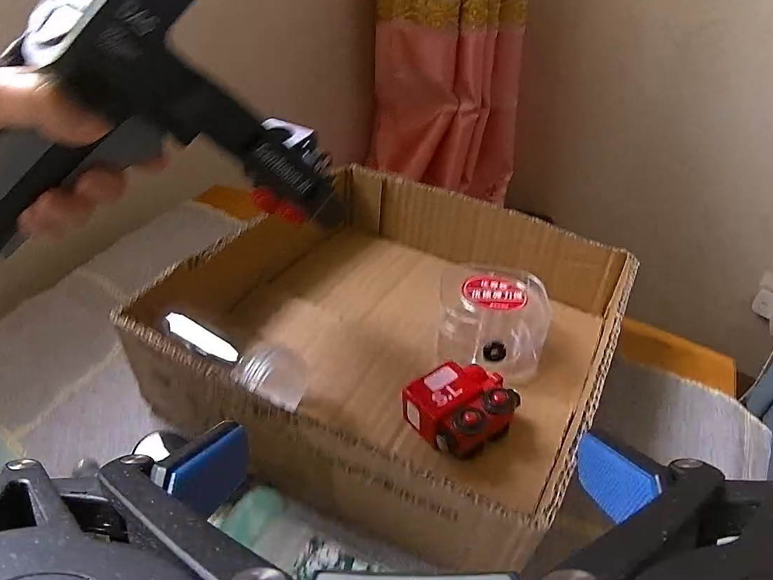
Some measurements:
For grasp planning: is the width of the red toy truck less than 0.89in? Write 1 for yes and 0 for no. 0
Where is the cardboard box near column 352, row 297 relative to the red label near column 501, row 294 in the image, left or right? Left
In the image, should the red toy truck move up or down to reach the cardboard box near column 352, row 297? Up
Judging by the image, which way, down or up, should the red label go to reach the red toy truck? Down
